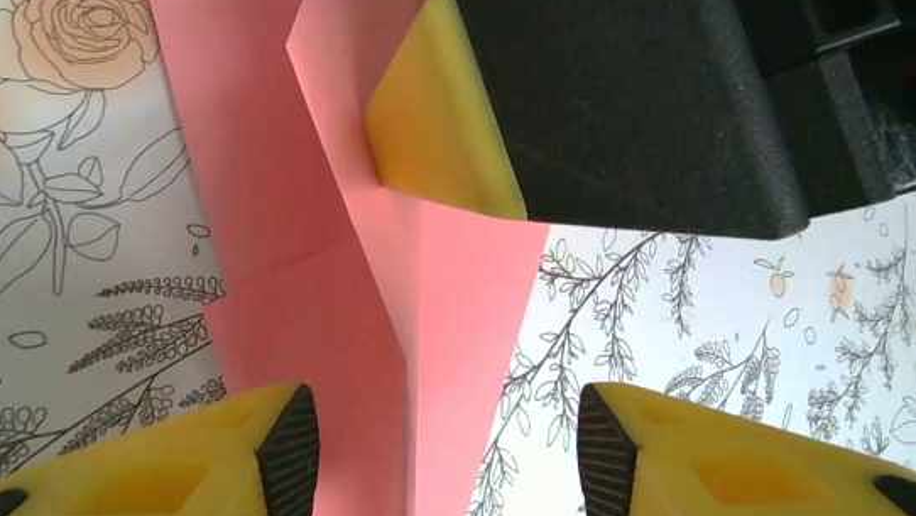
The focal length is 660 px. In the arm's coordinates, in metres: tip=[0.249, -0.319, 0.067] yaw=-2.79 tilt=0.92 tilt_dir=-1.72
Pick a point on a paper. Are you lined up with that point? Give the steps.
Paper: at (313, 325)
Going straight down, the gripper lands at: (320, 407)
Gap right in the image: about -0.001 m
Gap up in the image: about 0.016 m
Image right, in the arm's axes = (cos(yaw), sin(yaw)) = (cos(-2.79), sin(-2.79)) = (-0.939, -0.344)
Image up, in the arm's axes = (-sin(yaw), cos(yaw)) = (0.344, -0.939)
Move = gap right * image right + gap up * image up = -0.001 * (-0.939, -0.344) + 0.016 * (0.344, -0.939) = (0.006, -0.015) m
Target = tip + move = (0.249, -0.319) + (0.006, -0.015) = (0.255, -0.334) m
Distance to move = sqrt(0.006^2 + (-0.015)^2) = 0.016 m
Lined up (within 0.02 m)? 0.016 < 0.02, so yes
